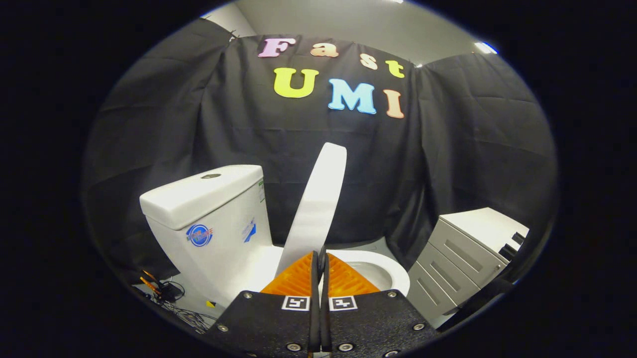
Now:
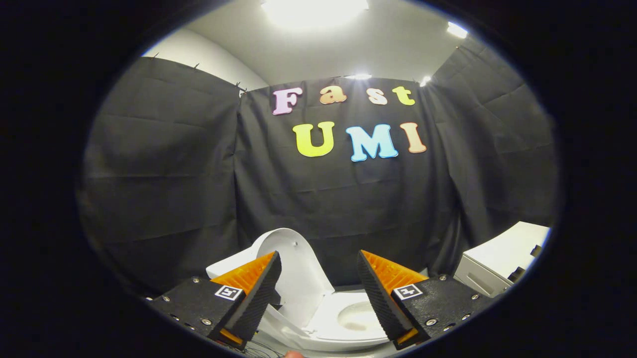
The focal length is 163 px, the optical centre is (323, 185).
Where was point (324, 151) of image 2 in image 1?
[301, 94]
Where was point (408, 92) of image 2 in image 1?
[400, 67]
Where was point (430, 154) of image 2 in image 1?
[406, 123]
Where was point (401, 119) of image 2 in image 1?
[387, 85]
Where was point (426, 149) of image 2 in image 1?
[403, 117]
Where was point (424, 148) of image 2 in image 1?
[401, 115]
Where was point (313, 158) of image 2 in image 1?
[288, 99]
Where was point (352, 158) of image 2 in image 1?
[329, 105]
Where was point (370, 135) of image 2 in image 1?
[352, 89]
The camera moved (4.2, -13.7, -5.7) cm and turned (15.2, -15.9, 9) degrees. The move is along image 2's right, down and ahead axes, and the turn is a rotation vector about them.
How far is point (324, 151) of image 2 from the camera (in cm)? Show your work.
Match in image 1: (301, 94)
Lens distortion: too large to triangulate
Depth ≈ 116.4 cm
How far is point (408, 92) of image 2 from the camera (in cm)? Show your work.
Match in image 1: (400, 67)
Lens distortion: too large to triangulate
Depth ≈ 121.0 cm
